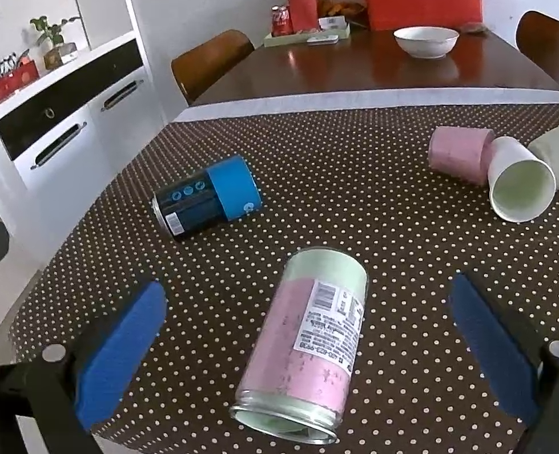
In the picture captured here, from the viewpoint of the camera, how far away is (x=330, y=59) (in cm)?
84.9

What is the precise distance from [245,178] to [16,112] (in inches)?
42.07

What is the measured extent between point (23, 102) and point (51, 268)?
91.0cm

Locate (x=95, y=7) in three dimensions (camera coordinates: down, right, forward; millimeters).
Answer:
(-1077, -986, 1366)

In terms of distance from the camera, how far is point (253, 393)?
0.195 meters

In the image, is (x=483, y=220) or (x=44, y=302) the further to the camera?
(x=44, y=302)

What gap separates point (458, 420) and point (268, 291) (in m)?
0.205

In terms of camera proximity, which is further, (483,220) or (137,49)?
(137,49)

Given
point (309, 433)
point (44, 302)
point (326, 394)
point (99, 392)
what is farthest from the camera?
point (44, 302)

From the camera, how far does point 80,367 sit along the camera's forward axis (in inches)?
2.85

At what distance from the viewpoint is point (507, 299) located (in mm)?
259

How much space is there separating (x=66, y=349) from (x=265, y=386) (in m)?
0.140

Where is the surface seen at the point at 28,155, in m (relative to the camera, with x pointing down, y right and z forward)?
(-0.210, -0.891, 0.990)

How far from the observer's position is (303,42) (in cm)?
105.8

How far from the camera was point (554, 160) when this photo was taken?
295 mm

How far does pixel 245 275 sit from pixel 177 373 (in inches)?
4.78

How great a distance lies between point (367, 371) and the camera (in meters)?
0.251

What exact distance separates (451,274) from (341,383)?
0.162 m

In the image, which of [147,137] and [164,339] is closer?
[164,339]

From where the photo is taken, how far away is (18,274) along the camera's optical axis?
1.123 m

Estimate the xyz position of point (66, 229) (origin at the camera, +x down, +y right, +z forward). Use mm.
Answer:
(38, -840, 1209)

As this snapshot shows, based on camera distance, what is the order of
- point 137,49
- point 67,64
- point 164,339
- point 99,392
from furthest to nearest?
point 137,49 > point 67,64 > point 164,339 > point 99,392

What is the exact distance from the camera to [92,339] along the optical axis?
0.083m
